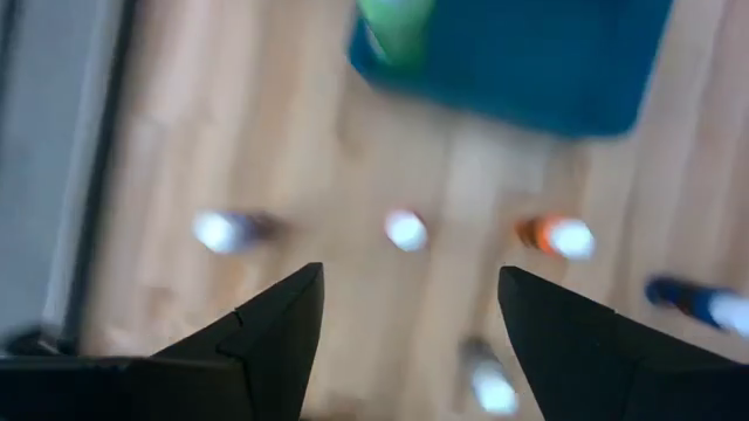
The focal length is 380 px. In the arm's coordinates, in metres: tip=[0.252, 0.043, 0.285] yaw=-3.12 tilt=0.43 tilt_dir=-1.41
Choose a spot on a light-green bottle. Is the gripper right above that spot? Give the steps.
Light-green bottle: at (396, 18)
Where the gripper would land: (407, 253)
Error right in the image: about -0.006 m
Error up in the image: about 0.160 m
Image right, in the arm's axes = (cos(yaw), sin(yaw)) = (cos(-3.12), sin(-3.12)) = (-1.000, -0.022)
Image up, in the arm's axes = (-sin(yaw), cos(yaw)) = (0.022, -1.000)
Move = error right * image right + error up * image up = -0.006 * (-1.000, -0.022) + 0.160 * (0.022, -1.000) = (0.010, -0.160) m
New position = tip + move = (0.252, 0.043) + (0.010, -0.160) = (0.262, -0.117) m
Distance to move = sqrt(0.010^2 + (-0.160)^2) = 0.160 m
Lined up (within 0.02 m)? 0.160 >= 0.02, so no
